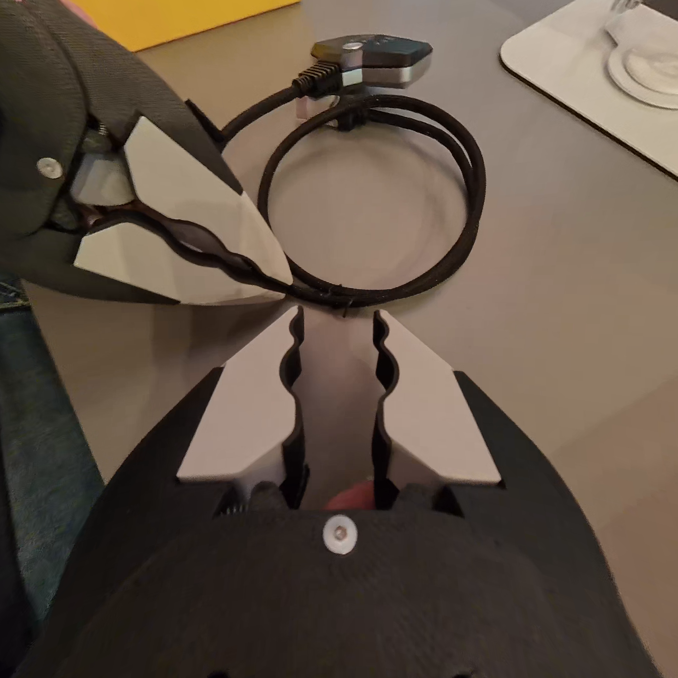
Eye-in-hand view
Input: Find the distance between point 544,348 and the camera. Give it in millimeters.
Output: It's about 168 millimeters away.
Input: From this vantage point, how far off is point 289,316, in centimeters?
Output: 12.2 centimeters from the camera.
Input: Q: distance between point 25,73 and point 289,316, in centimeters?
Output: 10.5 centimeters or so.
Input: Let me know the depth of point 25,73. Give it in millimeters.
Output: It's roughly 83 millimeters from the lens.
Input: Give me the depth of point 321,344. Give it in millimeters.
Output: That's 169 millimeters.
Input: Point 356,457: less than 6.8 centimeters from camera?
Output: no
